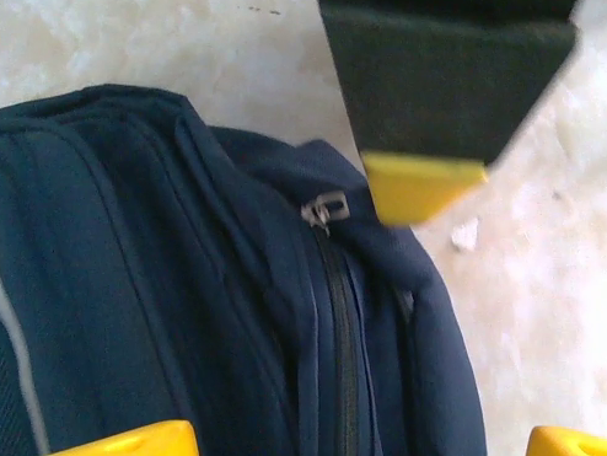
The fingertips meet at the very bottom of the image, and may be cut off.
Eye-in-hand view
> In order to align with the backpack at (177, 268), should the arm translate left or right? Answer in a sentence.
Relative to the gripper, the backpack is on the left.
> Project the fingertip-to-backpack vector onto the approach axis: how long is it? A rough figure will do. Answer in a sentence.
Moving straight along its axis, the tool tip reaches the level of the backpack after 8 centimeters.
